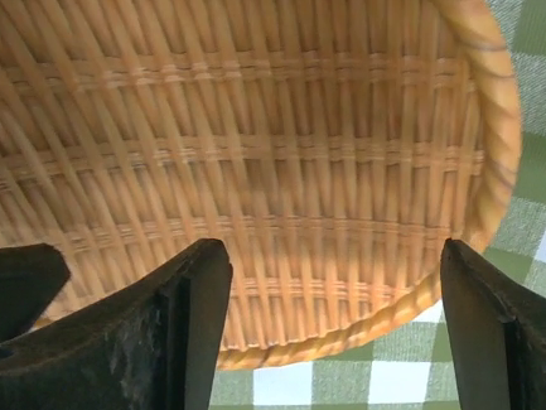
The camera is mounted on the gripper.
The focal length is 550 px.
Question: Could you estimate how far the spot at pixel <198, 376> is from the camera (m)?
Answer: 0.124 m.

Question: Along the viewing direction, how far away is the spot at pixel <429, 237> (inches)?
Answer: 6.4 in.

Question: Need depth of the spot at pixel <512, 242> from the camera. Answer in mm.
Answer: 175 mm.

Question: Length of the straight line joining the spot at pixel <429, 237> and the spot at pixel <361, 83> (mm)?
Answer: 55 mm.

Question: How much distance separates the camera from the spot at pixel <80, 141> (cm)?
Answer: 15.8 cm.

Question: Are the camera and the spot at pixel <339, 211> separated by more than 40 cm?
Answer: Nope.

